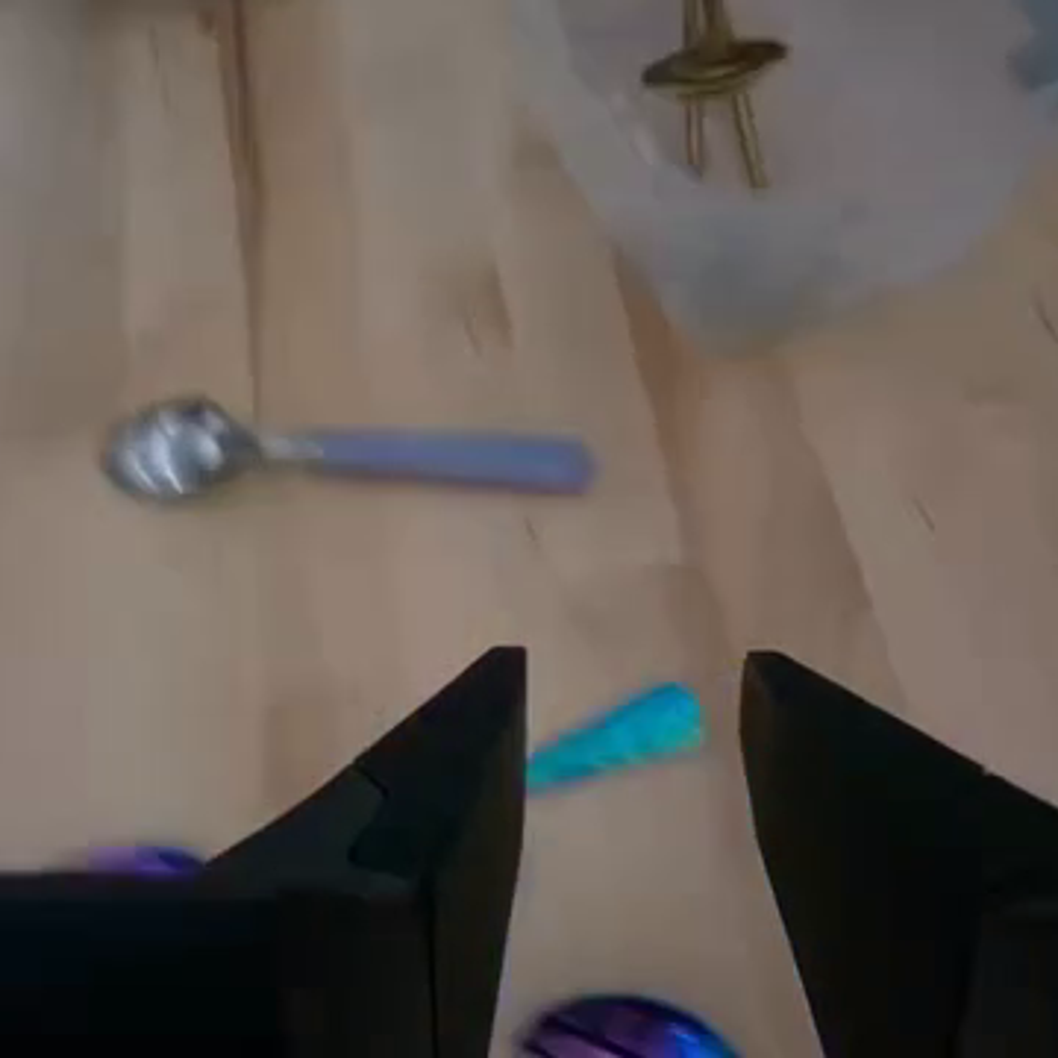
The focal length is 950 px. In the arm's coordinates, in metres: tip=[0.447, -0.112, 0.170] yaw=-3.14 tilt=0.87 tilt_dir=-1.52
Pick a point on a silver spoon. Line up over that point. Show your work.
Silver spoon: pixel (183, 445)
Going straight down, the gripper lands at: (639, 924)
Error right in the picture ~ -0.148 m
Error up in the picture ~ 0.150 m
Picture right, in the arm's axes = (cos(yaw), sin(yaw)) = (cos(-3.14), sin(-3.14)) = (-1.000, -0.002)
Picture up, in the arm's axes = (-sin(yaw), cos(yaw)) = (0.002, -1.000)
Move = error right * picture right + error up * picture up = -0.148 * (-1.000, -0.002) + 0.150 * (0.002, -1.000) = (0.148, -0.150) m
Target = tip + move = (0.447, -0.112) + (0.148, -0.150) = (0.595, -0.262) m
Length of the move = sqrt(0.148**2 + (-0.150)**2) = 0.211 m
Lined up before the move (within 0.02 m)? 0.211 >= 0.02, so no
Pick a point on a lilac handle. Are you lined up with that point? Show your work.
Lilac handle: pixel (509, 459)
Going straight down, the gripper lands at: (639, 924)
Error right in the picture ~ -0.037 m
Error up in the picture ~ 0.141 m
Picture right, in the arm's axes = (cos(yaw), sin(yaw)) = (cos(-3.14), sin(-3.14)) = (-1.000, -0.002)
Picture up, in the arm's axes = (-sin(yaw), cos(yaw)) = (0.002, -1.000)
Move = error right * picture right + error up * picture up = -0.037 * (-1.000, -0.002) + 0.141 * (0.002, -1.000) = (0.037, -0.141) m
Target = tip + move = (0.447, -0.112) + (0.037, -0.141) = (0.484, -0.253) m
Length of the move = sqrt(0.037**2 + (-0.141)**2) = 0.146 m
Lined up (within 0.02 m)? 0.146 >= 0.02, so no
